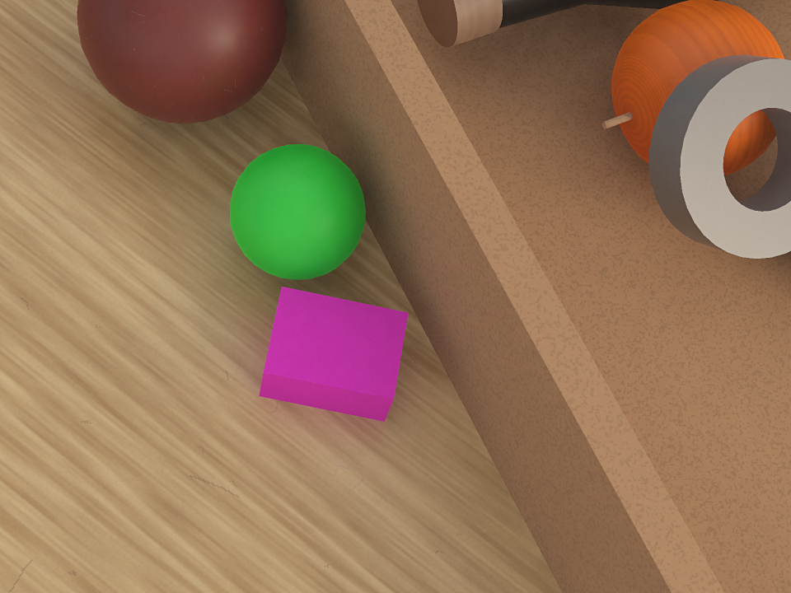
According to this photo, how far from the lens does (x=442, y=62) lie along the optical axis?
53.9 centimetres

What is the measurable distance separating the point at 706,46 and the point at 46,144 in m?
0.216

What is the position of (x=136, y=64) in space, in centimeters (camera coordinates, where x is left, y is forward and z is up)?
(7.9, 46.9, 7.1)

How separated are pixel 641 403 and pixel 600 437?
0.089 m

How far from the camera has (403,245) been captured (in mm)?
487

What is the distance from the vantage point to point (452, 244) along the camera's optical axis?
447 millimetres

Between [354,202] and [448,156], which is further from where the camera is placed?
[354,202]

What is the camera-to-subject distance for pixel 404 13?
0.545 meters

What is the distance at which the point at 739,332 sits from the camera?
511mm

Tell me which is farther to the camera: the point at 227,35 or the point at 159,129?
the point at 159,129

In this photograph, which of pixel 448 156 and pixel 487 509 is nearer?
pixel 448 156

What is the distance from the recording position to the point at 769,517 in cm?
48.5

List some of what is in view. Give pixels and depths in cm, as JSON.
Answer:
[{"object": "block", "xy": [334, 354], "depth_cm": 46.8}, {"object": "ball", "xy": [297, 212], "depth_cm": 46.4}]

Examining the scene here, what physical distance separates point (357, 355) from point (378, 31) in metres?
0.098

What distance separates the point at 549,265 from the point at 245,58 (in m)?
0.122

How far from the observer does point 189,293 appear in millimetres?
491

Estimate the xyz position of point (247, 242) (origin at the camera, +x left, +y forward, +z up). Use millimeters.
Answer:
(46, 473, 17)

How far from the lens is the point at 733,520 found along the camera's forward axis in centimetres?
48.3
